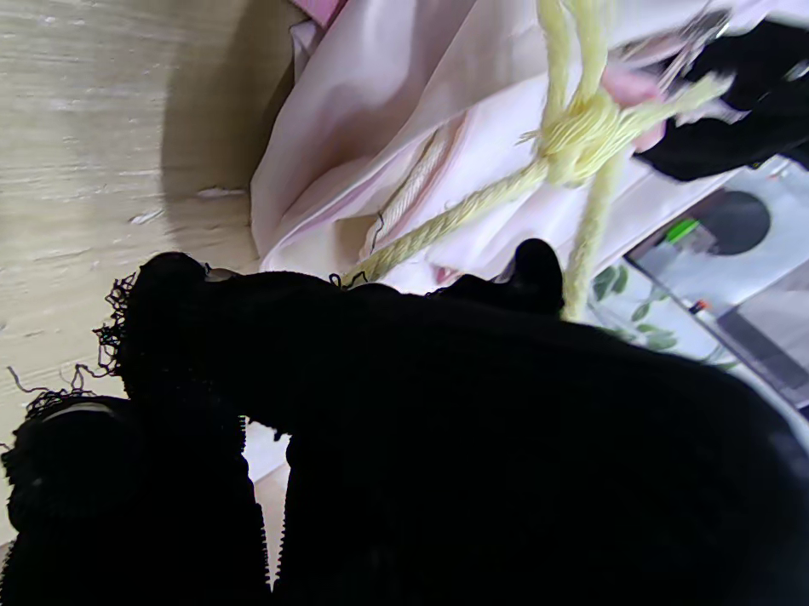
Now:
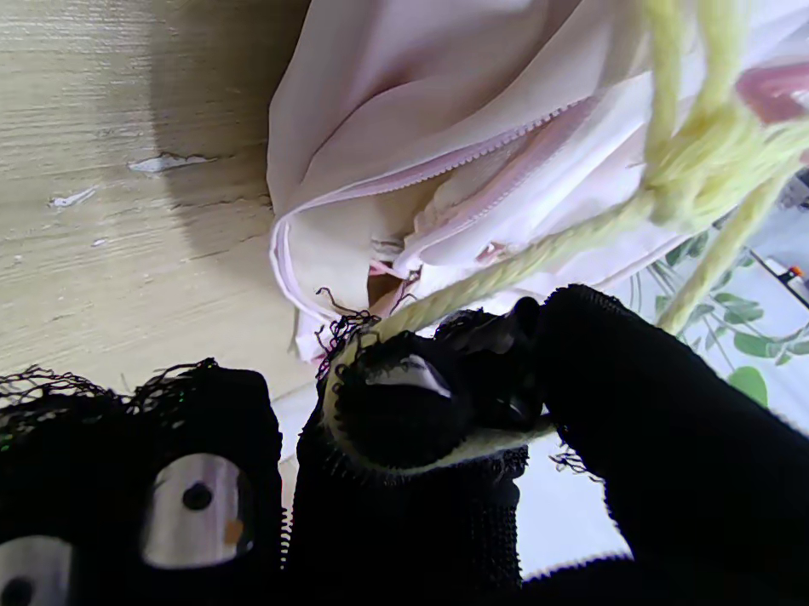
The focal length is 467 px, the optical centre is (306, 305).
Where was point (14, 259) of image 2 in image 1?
[92, 264]
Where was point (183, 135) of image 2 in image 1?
[231, 173]
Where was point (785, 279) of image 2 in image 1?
[694, 311]
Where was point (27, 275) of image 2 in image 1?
[97, 278]
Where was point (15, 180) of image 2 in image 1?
[113, 201]
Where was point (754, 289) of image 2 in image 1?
[669, 321]
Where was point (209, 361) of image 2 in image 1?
hidden
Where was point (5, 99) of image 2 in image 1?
[125, 142]
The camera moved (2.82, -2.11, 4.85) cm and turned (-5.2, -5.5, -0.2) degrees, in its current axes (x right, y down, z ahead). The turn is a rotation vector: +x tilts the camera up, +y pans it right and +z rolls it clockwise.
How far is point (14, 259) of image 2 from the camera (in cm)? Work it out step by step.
Match in image 1: (92, 264)
Lens distortion: small
With the camera's turn undone = (92, 264) rotated by (5.2, 5.5, 0.2) degrees = (142, 223)
Parallax in x = 142 − 14 = 128 px
Pixels from centre = 142 − 306 = -164 px
Depth = (focal length × move right − pixels from centre × move ahead) / parallax = (467 × 2.82 − (-164) × 4.85) / 128 = (1316.94 − (-795.4)) / 128 = 2112.34 / 128 = 16.5 cm
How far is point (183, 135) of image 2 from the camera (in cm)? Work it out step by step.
Match in image 1: (231, 173)
Lens distortion: small
With the camera's turn undone = (231, 173) rotated by (5.2, 5.5, 0.2) degrees = (275, 127)
Parallax in x = 275 − 183 = 92 px
Pixels from centre = 275 − 306 = -31 px
Depth = (focal length × move right − pixels from centre × move ahead) / parallax = (467 × 2.82 − (-31) × 4.85) / 92 = (1316.94 − (-150.35)) / 92 = 1467.29 / 92 = 15.9 cm
